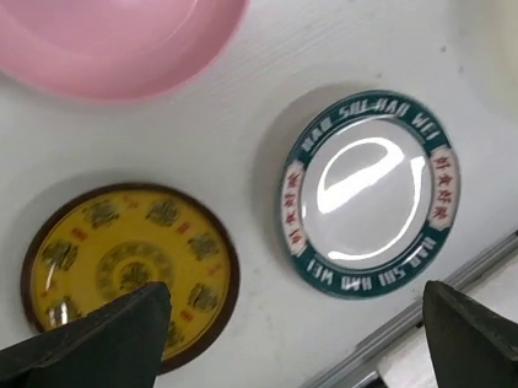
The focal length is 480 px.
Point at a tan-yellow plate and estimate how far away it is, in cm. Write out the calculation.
Position in the image: (124, 236)
Opposite edges: (36, 237), (234, 303)
Span in the image = sqrt((234 - 36)^2 + (303 - 237)^2) = 209 px
Actual span: about 14.6 cm
Distance from the camera = focal length * actual span / span in the image = 480 * 14.6 / 209 = 33.5 cm
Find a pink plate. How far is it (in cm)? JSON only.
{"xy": [91, 19], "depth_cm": 30.6}
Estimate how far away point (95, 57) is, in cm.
31.0
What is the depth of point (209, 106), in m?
0.356
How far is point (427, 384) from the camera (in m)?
0.517
